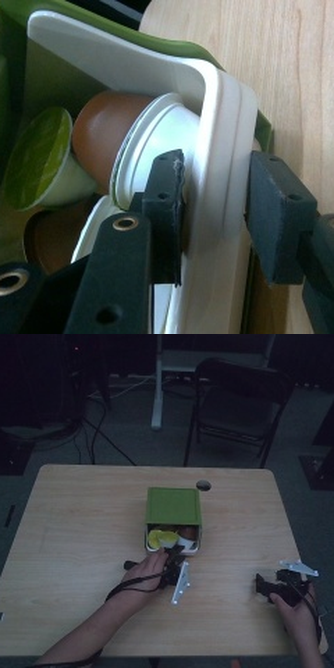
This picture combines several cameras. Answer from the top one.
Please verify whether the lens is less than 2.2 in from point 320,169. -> Nope.
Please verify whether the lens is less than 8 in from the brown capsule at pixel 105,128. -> Yep.
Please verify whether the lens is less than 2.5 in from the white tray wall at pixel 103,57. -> Nope.
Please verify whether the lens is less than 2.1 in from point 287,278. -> Nope.
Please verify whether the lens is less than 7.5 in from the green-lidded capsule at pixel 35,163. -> Yep.
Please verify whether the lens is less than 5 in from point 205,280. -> Yep.
